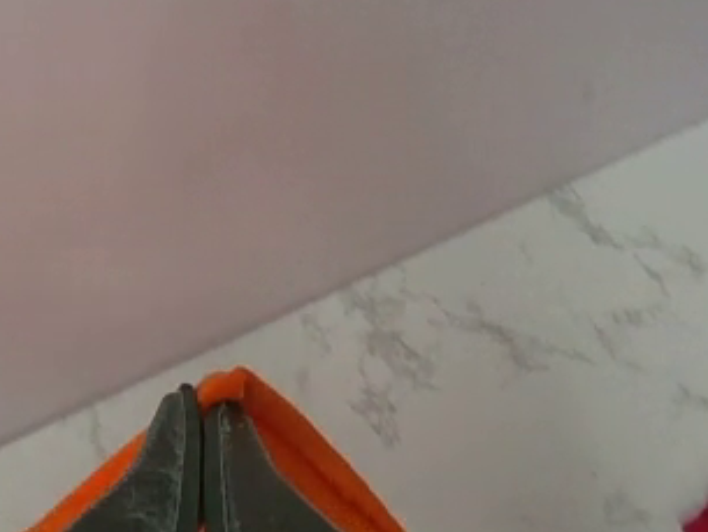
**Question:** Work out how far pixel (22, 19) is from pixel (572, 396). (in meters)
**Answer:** 0.401

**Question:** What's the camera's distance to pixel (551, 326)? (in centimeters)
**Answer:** 62.9

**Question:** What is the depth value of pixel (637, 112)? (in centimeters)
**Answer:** 62.9

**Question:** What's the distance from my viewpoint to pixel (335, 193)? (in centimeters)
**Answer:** 62.4

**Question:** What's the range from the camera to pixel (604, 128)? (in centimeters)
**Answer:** 63.5

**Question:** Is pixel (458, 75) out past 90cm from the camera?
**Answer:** No

